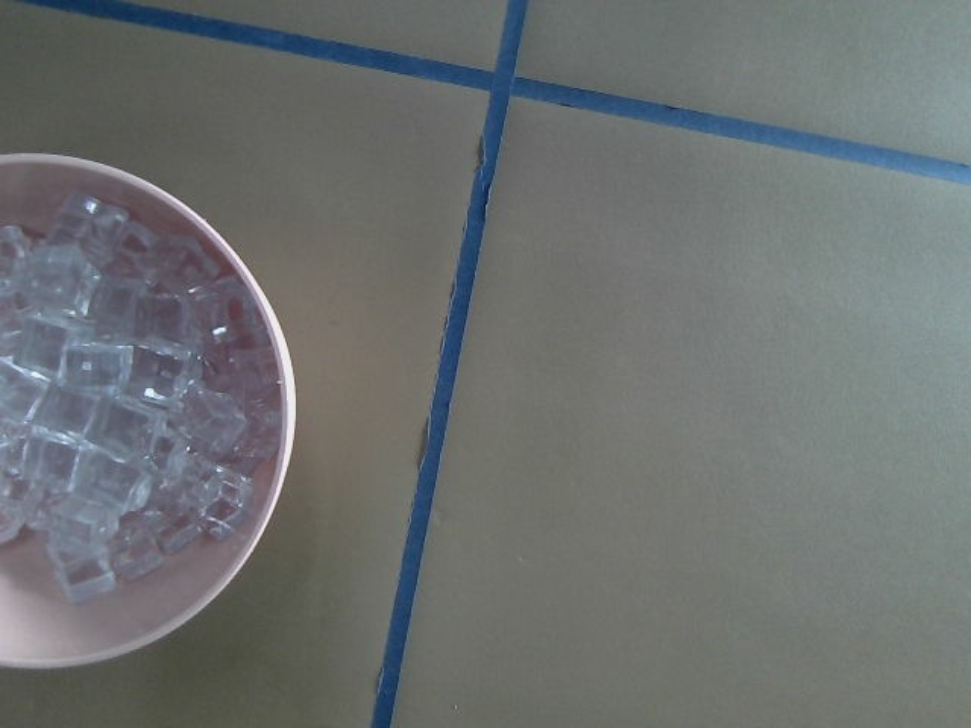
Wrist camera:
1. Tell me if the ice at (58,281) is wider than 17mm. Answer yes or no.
Yes
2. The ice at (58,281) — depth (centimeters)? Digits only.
30.5
